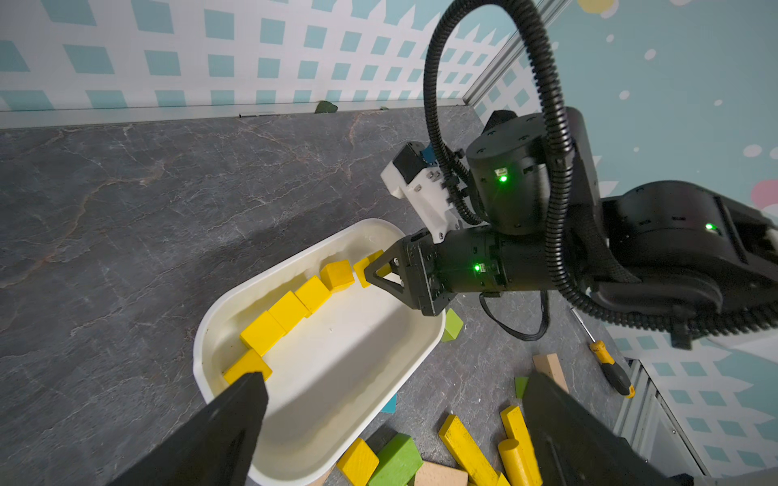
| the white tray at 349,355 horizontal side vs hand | Left. |
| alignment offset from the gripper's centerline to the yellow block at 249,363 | 13.1 centimetres to the left, 12.3 centimetres down. |
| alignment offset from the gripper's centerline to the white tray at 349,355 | 5.1 centimetres to the left, 17.7 centimetres down. |
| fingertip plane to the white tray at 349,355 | 16.6 centimetres. |
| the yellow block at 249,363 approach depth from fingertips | 11.1 centimetres. |
